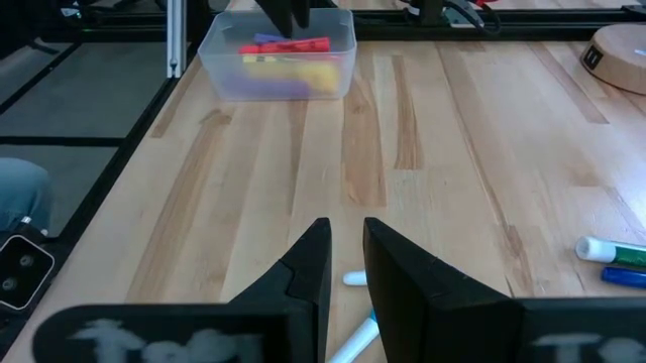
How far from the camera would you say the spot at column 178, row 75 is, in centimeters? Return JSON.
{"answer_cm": 46.5}
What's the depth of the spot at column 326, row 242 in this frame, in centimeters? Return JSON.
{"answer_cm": 8.6}
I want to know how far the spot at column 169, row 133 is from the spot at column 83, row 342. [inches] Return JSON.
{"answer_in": 15.1}
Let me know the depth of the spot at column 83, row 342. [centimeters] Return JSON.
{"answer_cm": 3.6}
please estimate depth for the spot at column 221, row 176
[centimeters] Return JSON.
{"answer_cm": 33.5}
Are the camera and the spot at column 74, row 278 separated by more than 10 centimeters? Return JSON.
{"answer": true}
